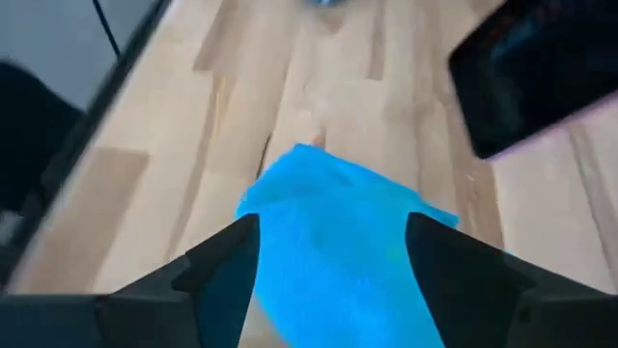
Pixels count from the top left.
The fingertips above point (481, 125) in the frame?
No.
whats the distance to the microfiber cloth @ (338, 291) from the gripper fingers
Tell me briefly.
I estimate 4.0 inches.
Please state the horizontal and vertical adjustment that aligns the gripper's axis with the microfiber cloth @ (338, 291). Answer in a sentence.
It's 0.3 inches right and 3.2 inches down in the gripper's frame.
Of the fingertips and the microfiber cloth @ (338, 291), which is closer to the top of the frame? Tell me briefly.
The fingertips are nearer the top of the frame than the microfiber cloth @ (338, 291).
